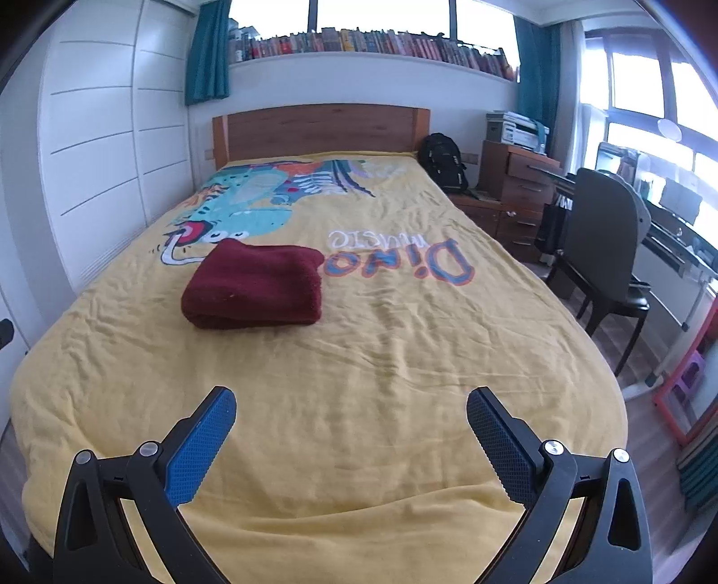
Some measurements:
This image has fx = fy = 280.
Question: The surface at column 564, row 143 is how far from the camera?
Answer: Roughly 132.5cm

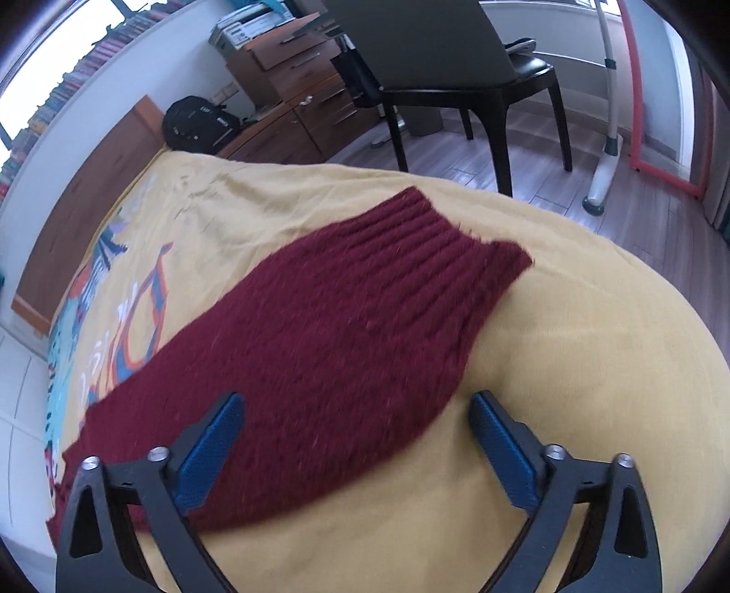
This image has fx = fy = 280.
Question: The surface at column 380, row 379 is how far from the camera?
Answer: Roughly 10.8cm

